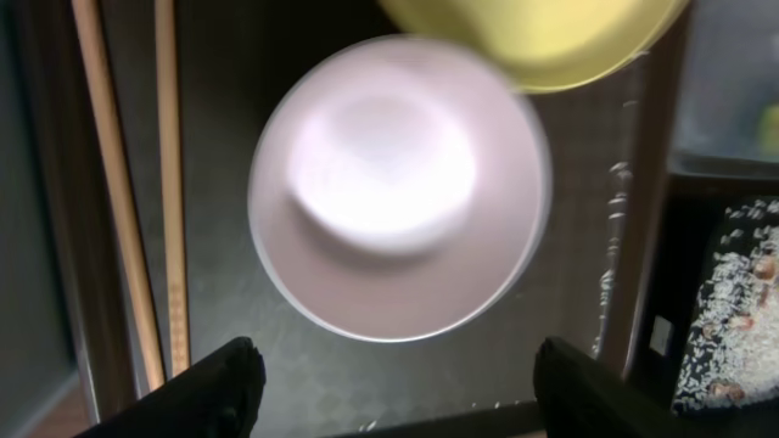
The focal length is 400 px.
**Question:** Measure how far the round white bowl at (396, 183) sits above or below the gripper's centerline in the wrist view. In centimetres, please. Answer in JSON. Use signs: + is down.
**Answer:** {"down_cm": -0.3}

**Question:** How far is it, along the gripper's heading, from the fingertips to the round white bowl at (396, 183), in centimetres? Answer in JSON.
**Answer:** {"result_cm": 11.2}

